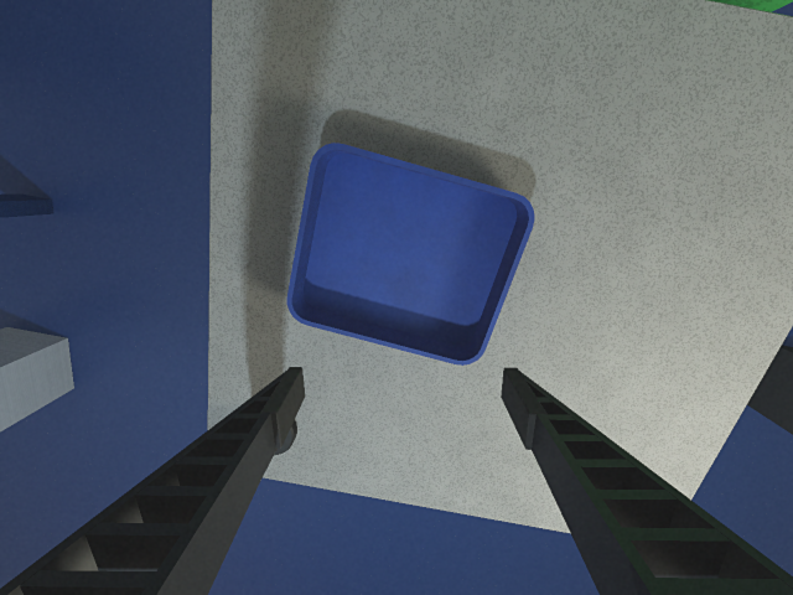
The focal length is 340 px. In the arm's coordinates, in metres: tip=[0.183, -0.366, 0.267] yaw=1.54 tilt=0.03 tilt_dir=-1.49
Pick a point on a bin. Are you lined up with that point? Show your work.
Bin: at (404, 254)
Going straight down, the gripper lands at: (410, 253)
Offset right in the image ~ -0.008 m
Offset up in the image ~ -0.001 m
Image right, in the arm's axes = (cos(yaw), sin(yaw)) = (cos(1.54), sin(1.54)) = (0.031, 1.000)
Image up, in the arm's axes = (-sin(yaw), cos(yaw)) = (-1.000, 0.031)
Move = offset right * image right + offset up * image up = -0.008 * (0.031, 1.000) + (-0.001) * (-1.000, 0.031) = (0.001, -0.008) m
Target = tip + move = (0.183, -0.366) + (0.001, -0.008) = (0.184, -0.374) m
Distance to move = sqrt(0.001**2 + (-0.008)**2) = 0.008 m
Lined up (within 0.02 m)? 0.008 < 0.02, so yes
